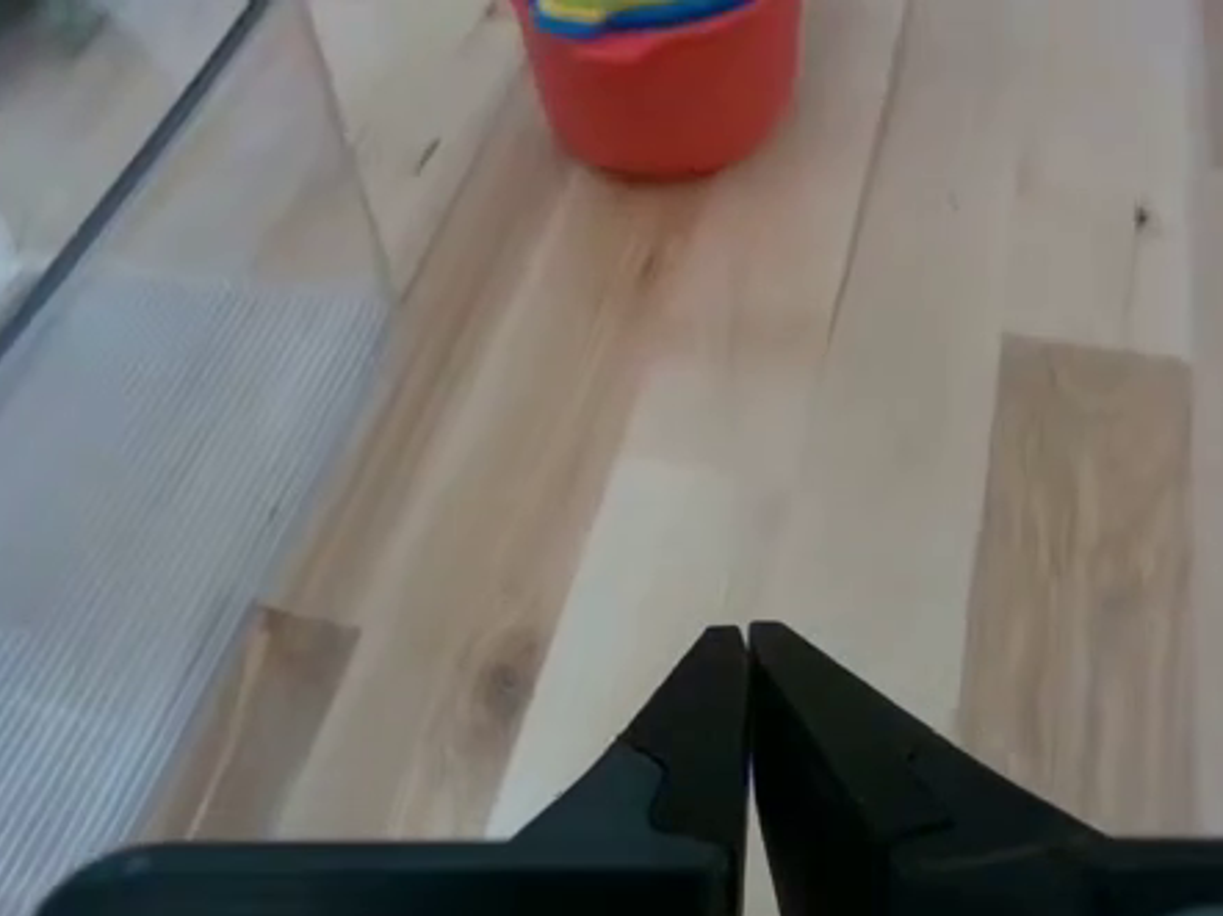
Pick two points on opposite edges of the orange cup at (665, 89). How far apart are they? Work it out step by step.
Actual size ≈ 7.2 cm
Edge pixels: (538, 89), (792, 89)
Size in pixels = 792 - 538 = 254 px
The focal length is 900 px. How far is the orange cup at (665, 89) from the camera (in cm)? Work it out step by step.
Depth = focal length * actual size / size in pixels = 900 * 7.2 / 254 = 25.5 cm
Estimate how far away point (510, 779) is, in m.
0.182
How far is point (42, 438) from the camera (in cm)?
23.8
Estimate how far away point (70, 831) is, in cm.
18.5
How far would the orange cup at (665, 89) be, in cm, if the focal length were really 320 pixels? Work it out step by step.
Depth = focal length * actual size / size in pixels = 320 * 7.2 / 254 = 9.1 cm
